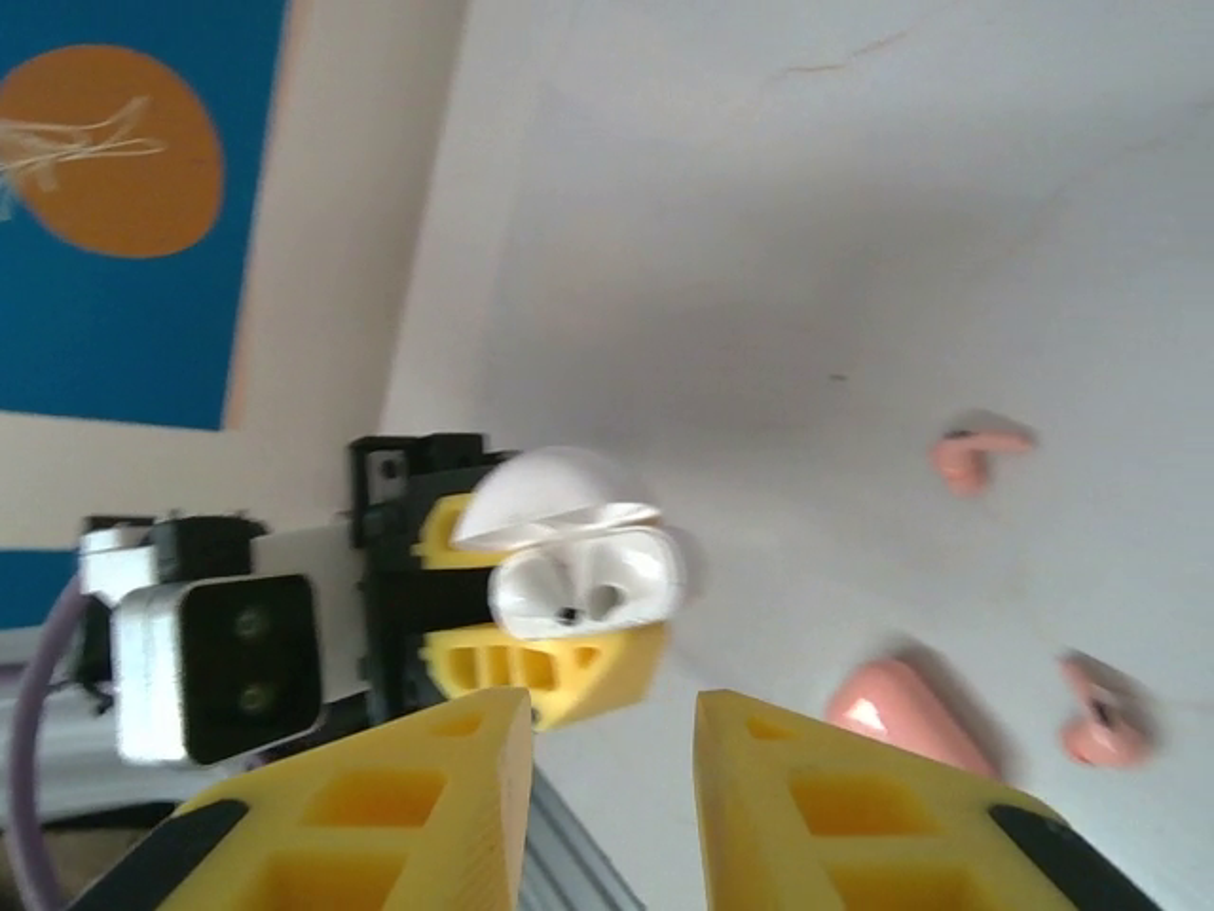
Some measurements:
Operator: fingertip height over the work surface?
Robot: Approximately 202 millimeters.
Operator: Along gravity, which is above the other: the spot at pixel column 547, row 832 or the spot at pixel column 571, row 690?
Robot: The spot at pixel column 571, row 690.
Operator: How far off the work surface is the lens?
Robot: Approximately 263 millimeters.
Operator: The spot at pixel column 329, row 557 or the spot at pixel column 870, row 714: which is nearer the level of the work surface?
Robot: The spot at pixel column 870, row 714.
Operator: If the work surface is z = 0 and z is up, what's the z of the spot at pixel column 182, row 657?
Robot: Approximately 232 millimeters.
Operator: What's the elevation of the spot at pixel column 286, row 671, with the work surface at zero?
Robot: Approximately 206 millimeters.
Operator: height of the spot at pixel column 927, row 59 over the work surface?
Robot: Approximately 0 millimeters.
